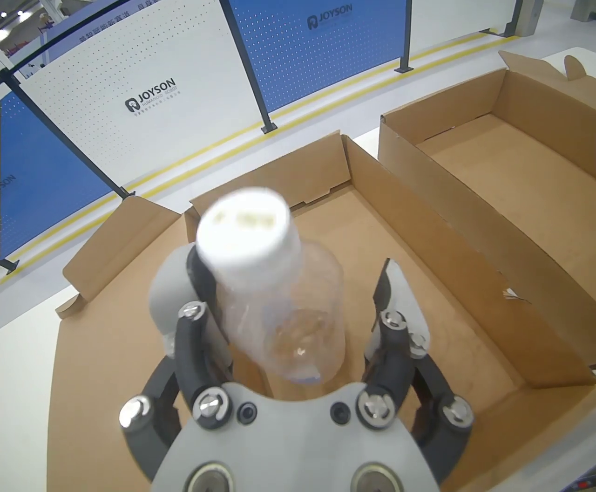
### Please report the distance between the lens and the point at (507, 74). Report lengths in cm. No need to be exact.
Maybe 28 cm.

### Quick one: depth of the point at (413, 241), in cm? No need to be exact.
Depth: 23 cm.

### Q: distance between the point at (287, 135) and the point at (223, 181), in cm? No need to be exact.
68 cm

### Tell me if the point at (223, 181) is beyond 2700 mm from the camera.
No

